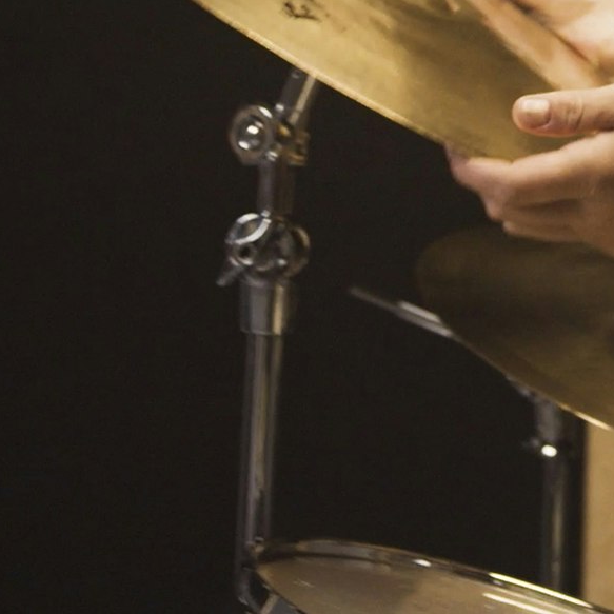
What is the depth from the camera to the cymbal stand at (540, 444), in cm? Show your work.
Edges: (363, 288), (562, 591)
Actual size across the view ~ 20.3 cm
Apparent size = sqrt((562 - 363)**2 + (591 - 288)**2) = 363 px
Focal length ~ 4780 px
Depth = focal length * actual size / apparent size = 4780 * 20.3 / 363 = 267.3 cm
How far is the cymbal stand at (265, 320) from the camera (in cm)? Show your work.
Edges: (296, 71), (251, 613)
Actual size across the view ~ 28.5 cm
Apparent size = sqrt((296 - 251)**2 + (613 - 71)**2) = 544 px
Depth = focal length * actual size / apparent size = 4780 * 28.5 / 544 = 250.4 cm
